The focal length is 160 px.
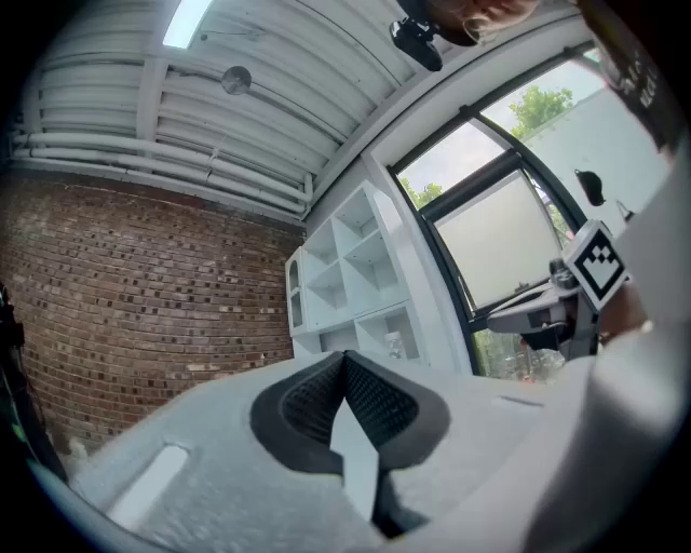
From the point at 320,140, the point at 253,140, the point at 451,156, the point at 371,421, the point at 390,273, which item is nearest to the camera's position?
the point at 371,421

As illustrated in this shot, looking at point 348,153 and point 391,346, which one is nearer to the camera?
point 391,346

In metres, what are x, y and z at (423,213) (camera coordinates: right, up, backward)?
(0.607, 0.447, -1.141)

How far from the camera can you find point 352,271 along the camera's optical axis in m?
0.855

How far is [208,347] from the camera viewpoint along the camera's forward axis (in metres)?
0.860

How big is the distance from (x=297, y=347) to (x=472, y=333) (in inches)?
47.27

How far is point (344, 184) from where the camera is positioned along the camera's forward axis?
154.1 centimetres

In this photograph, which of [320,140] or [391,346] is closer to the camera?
[391,346]

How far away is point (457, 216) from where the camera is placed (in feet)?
3.391

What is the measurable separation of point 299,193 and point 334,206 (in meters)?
0.371

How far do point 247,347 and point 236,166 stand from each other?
57.09 inches

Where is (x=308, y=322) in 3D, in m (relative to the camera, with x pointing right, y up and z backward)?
(-0.235, -0.329, -1.012)

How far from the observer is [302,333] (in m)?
1.043

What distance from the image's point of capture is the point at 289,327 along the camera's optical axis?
119.9cm

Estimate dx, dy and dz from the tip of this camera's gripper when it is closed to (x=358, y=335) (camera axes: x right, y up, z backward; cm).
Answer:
(5.6, -23.0, -58.1)

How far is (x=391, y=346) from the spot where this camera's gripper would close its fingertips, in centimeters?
58.3

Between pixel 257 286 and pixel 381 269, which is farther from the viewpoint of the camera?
pixel 257 286

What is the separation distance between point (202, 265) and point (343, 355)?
1456mm

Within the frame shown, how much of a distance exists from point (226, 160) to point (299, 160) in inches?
30.08

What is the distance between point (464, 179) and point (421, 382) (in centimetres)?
140.0

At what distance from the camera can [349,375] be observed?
0.097m

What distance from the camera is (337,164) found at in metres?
1.459

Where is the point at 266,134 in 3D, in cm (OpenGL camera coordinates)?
(-74.0, 129.6, -118.0)

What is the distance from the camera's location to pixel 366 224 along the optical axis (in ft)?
3.587

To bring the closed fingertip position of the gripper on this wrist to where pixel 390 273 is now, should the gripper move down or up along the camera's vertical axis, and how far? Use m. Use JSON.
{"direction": "up", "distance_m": 0.040}

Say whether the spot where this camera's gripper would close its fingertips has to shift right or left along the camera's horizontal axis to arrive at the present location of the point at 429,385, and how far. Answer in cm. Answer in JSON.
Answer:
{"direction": "right", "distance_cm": 3.0}

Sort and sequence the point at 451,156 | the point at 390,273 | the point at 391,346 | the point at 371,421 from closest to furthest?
1. the point at 371,421
2. the point at 391,346
3. the point at 390,273
4. the point at 451,156
